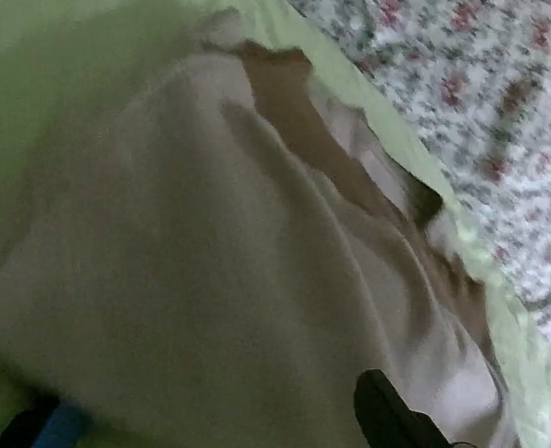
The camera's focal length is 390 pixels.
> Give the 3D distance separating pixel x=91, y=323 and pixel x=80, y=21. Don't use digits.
eighteen centimetres
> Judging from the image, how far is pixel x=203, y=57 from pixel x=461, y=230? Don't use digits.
forty-eight centimetres
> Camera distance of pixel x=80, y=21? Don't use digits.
nineteen centimetres
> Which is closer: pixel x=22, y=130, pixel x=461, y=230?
pixel x=22, y=130
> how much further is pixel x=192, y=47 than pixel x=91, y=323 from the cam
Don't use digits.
twelve centimetres
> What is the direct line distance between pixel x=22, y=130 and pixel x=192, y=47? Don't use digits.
thirteen centimetres
